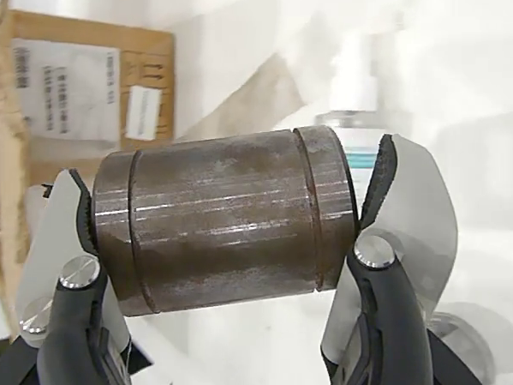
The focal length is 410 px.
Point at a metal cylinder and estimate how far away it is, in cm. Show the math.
Location: (235, 219)
Edges: (214, 140), (237, 301)
Size in the image = sqrt((237 - 214)^2 + (301 - 140)^2) = 163 px
Actual size: about 4.6 cm
Distance from the camera = focal length * actual size / size in the image = 410 * 4.6 / 163 = 11.6 cm
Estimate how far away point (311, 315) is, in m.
0.280
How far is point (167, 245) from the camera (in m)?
0.107
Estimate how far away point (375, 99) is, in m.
0.230
